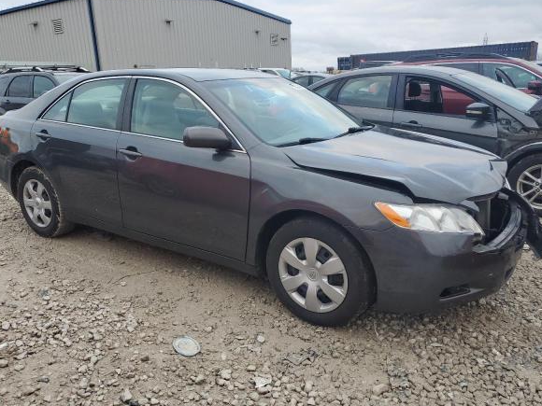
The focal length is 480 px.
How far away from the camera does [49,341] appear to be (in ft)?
9.42

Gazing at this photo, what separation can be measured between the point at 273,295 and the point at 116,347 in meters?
1.13

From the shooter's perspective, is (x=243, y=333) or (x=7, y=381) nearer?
(x=7, y=381)

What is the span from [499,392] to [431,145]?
1.67m

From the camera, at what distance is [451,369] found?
2.66 meters

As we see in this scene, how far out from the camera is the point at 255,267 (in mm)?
3164

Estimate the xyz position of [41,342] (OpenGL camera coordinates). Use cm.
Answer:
(-139, -84, -286)

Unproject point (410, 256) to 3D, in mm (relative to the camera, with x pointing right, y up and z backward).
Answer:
(753, -287, -2584)

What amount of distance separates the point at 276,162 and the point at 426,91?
322cm

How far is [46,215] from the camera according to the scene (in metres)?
4.34

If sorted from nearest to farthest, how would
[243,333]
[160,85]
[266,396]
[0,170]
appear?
[266,396]
[243,333]
[160,85]
[0,170]

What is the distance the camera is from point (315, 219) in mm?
2843

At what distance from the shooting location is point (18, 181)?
4486 mm

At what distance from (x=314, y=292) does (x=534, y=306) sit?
1.58 meters

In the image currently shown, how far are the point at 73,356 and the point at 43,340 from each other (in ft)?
0.94

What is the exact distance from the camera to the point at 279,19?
101 feet

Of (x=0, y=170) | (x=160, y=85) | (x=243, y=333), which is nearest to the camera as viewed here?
(x=243, y=333)

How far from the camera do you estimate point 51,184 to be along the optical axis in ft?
13.6

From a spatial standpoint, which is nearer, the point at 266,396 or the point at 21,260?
the point at 266,396

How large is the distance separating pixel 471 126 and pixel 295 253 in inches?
126

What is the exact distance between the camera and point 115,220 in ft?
12.5

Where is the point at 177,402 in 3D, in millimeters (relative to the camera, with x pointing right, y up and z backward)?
(-475, -1011, -2409)
